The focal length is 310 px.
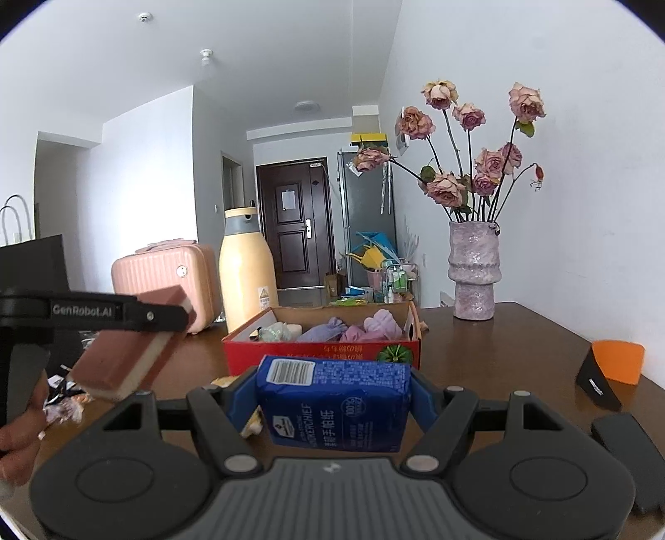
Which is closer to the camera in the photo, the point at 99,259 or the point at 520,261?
the point at 520,261

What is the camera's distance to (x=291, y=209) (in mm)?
4923

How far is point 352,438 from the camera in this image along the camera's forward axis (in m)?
0.132

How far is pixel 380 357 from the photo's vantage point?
1.514 ft

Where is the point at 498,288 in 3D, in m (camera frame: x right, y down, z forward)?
(0.568, -0.031, 0.960)

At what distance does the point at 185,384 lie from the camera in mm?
500

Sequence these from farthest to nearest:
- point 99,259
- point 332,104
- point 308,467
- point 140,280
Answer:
point 332,104
point 99,259
point 140,280
point 308,467

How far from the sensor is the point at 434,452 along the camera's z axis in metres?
0.065

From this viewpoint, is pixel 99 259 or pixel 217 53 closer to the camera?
pixel 217 53

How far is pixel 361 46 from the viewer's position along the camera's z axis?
79.98 inches

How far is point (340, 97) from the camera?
3.392 metres

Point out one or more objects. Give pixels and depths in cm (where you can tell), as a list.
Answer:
- blue tissue pack (337, 407): 12.4 cm
- box (320, 353)
- sponge (133, 353): 17.1 cm

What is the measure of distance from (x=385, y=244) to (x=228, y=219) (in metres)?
2.293

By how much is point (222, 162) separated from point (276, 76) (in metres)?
1.315

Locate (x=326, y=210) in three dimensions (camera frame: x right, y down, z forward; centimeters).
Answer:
(-12.7, -141.4, 489.3)

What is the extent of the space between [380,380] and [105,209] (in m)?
3.921

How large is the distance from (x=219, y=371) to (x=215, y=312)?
0.309 meters

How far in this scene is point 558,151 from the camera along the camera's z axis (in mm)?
517
